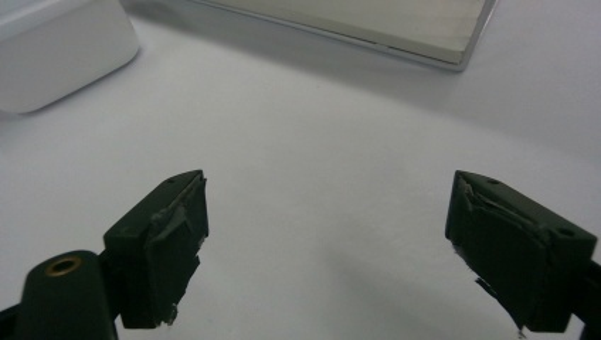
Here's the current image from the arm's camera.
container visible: yes
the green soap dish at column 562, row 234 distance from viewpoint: not in this picture
